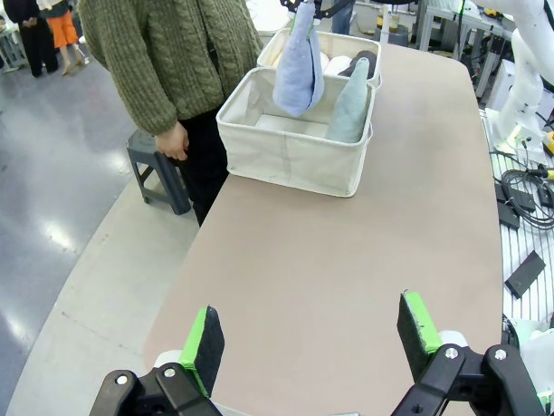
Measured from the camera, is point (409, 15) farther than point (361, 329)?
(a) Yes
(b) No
(a) Yes
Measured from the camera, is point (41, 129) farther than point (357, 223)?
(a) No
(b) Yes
(b) Yes
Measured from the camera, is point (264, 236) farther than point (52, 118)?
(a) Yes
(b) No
(b) No
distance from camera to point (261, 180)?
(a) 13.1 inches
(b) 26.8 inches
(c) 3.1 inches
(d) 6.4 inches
(b) 26.8 inches
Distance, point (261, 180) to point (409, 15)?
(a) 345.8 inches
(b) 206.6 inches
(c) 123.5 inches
(c) 123.5 inches
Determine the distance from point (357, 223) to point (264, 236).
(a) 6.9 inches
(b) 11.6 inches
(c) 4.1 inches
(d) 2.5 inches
(a) 6.9 inches
